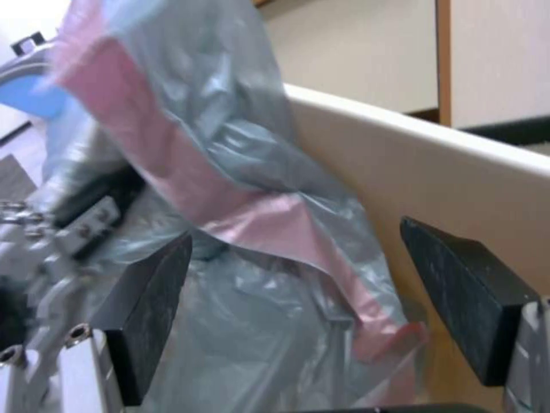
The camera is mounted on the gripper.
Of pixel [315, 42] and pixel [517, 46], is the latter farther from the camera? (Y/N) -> Y
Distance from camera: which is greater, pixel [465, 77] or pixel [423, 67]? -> pixel [465, 77]
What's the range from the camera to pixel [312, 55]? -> 0.38 meters
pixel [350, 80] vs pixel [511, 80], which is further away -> pixel [511, 80]
